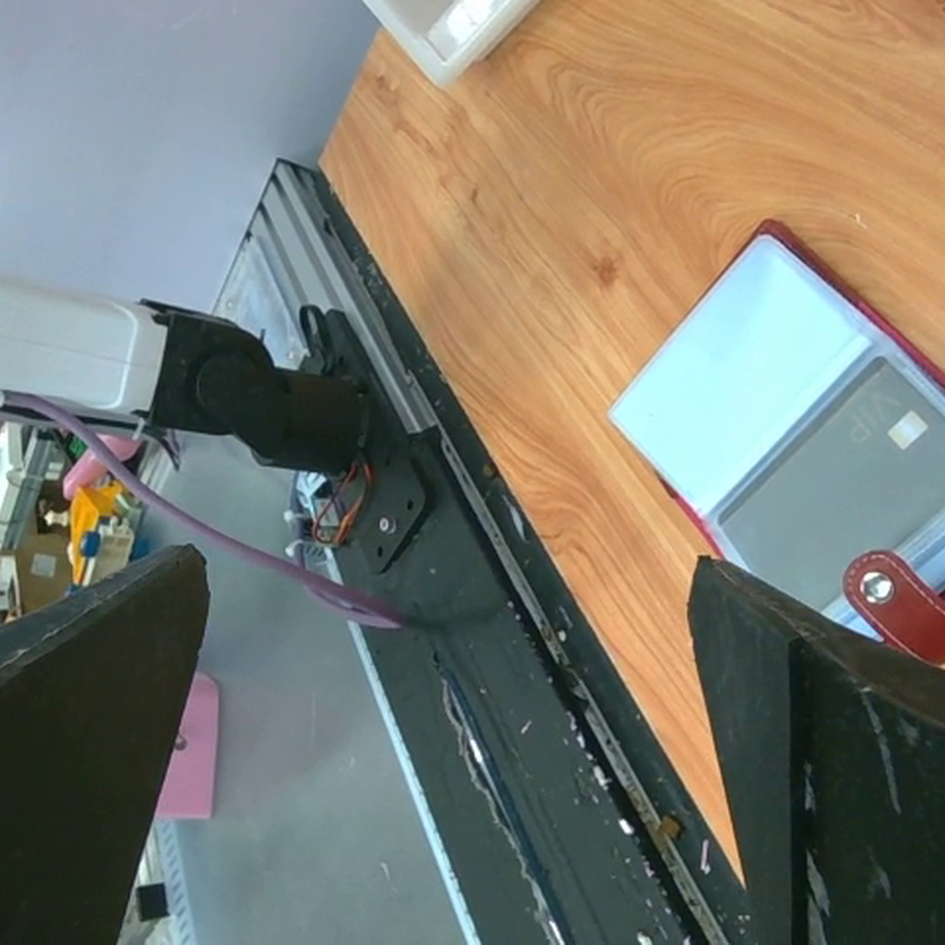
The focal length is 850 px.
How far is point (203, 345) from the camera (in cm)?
46.1
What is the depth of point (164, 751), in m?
0.129
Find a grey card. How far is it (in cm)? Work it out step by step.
Position in the image: (877, 467)
Edges: (794, 439), (900, 545)
Size in pixels = sqrt((900 - 794)^2 + (545 - 439)^2) = 150 px
True size ≈ 5.1 cm
Depth = focal length * true size / size in pixels = 850 * 5.1 / 150 = 28.9 cm
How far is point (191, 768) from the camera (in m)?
0.665
